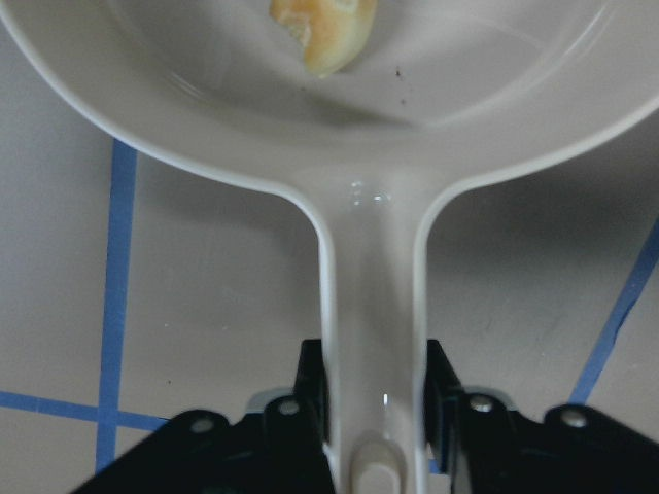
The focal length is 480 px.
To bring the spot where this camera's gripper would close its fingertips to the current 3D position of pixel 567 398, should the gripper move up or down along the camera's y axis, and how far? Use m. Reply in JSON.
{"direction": "down", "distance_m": 0.041}

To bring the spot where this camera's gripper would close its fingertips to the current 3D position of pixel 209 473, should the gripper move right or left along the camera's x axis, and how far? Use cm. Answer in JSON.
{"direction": "left", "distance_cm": 3.7}

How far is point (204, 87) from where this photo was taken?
0.594 ft

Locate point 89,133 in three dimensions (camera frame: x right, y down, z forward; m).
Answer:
(-0.102, -0.046, 0.196)

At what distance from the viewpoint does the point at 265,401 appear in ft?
0.368

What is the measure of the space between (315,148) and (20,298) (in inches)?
6.19

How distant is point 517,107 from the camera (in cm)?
18.4

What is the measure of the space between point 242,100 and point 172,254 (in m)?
0.078

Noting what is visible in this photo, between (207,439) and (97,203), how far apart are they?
14.4 cm

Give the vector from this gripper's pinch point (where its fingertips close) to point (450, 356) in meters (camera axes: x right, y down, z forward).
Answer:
(0.044, 0.016, 0.080)

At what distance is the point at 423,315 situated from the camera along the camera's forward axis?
5.76 inches

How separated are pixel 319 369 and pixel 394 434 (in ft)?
0.116

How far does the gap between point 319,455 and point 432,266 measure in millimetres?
148

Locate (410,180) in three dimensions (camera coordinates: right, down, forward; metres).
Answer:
(0.022, -0.020, 0.149)

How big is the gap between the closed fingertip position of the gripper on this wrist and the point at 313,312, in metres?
0.073

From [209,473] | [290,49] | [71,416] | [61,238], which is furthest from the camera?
[71,416]

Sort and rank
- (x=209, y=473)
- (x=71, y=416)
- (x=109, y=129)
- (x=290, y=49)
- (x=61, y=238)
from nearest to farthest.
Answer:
1. (x=209, y=473)
2. (x=109, y=129)
3. (x=290, y=49)
4. (x=61, y=238)
5. (x=71, y=416)

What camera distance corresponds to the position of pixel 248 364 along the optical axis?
9.34 inches

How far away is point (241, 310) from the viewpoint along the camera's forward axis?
0.744 ft

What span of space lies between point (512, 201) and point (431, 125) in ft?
0.175

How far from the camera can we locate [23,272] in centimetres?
21.7

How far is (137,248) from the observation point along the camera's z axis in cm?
21.4

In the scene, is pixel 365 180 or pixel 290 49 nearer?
pixel 365 180

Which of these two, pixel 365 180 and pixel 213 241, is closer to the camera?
pixel 365 180

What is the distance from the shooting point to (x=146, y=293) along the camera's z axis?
22.2 centimetres

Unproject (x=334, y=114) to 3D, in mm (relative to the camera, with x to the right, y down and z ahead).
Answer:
(-1, -51, 186)

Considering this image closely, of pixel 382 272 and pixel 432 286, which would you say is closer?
pixel 382 272
